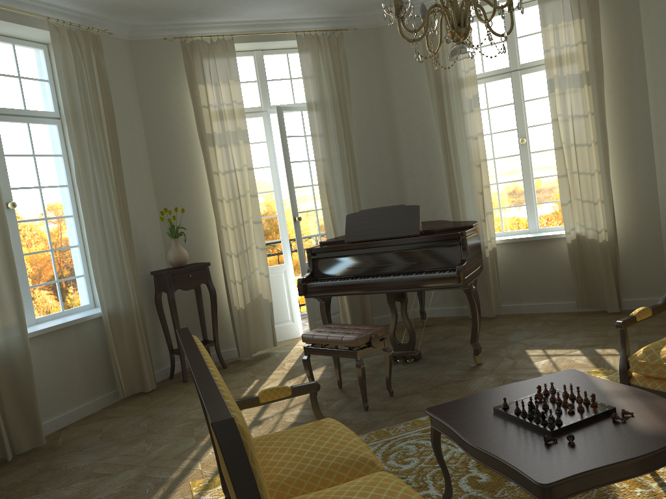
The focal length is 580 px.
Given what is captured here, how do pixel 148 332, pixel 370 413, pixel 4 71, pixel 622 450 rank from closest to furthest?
1. pixel 622 450
2. pixel 370 413
3. pixel 4 71
4. pixel 148 332

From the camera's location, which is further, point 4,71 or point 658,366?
point 4,71

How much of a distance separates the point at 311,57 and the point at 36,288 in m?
3.66

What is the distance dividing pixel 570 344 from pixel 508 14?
368cm

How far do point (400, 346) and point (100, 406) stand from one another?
2.77 metres

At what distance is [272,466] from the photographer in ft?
7.32

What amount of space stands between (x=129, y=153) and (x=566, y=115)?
4.43m

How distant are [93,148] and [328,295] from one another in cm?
250

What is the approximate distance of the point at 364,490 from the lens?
193 centimetres

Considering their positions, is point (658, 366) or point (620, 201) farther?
point (620, 201)

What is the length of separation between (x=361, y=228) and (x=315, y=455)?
3.13 metres

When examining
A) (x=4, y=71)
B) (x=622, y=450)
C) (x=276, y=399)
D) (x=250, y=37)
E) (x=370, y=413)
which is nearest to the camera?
(x=622, y=450)

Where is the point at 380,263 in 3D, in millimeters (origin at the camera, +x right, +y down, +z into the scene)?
(419, 122, 5051)

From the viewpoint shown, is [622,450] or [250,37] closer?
[622,450]

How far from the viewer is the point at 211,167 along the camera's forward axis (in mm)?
6108

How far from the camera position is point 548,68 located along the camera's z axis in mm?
5862

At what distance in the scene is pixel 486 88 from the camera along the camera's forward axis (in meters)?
6.63

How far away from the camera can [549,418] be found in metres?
2.36

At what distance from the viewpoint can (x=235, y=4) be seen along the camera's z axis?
568 cm

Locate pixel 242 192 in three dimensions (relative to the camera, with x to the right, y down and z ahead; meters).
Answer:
(-0.97, -0.61, 6.20)

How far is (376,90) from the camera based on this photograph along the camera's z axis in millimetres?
6802

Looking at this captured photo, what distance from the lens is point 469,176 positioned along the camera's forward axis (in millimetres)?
6314

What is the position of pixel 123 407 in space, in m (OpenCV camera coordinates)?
(-1.88, 1.42, 5.18)
